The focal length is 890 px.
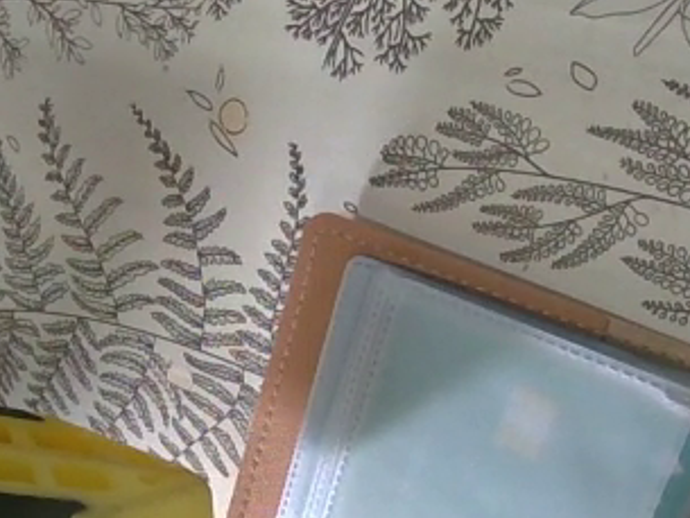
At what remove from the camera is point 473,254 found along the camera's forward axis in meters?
0.160

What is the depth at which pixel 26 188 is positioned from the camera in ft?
0.712

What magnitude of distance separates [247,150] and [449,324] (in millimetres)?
62

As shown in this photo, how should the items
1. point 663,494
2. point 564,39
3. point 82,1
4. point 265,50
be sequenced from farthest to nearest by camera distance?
point 82,1
point 265,50
point 564,39
point 663,494

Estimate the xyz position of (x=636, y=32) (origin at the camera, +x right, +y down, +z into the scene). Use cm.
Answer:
(4.7, -3.6, 14.4)

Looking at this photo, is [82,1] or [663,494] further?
[82,1]

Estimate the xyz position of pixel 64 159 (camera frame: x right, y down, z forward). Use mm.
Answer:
(-67, -24, 210)

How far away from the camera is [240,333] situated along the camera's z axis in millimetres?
187

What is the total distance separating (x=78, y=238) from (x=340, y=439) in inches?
3.46

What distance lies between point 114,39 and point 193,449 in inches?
3.69

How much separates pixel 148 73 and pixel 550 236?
0.097 m

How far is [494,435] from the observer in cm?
14.3

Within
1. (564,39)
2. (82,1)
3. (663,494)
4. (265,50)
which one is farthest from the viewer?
(82,1)

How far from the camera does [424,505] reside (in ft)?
0.494

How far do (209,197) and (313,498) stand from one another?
0.219ft

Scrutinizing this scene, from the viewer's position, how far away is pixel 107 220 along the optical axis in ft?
0.668

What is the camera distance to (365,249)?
162 mm

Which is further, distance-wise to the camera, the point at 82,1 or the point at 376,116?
the point at 82,1

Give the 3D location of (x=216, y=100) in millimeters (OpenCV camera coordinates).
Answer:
(-27, -33, 186)

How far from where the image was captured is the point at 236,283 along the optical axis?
18.6cm

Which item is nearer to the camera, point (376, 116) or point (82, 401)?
point (376, 116)

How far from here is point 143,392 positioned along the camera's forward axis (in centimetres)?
20.2

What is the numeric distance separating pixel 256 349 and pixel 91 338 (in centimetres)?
4.8
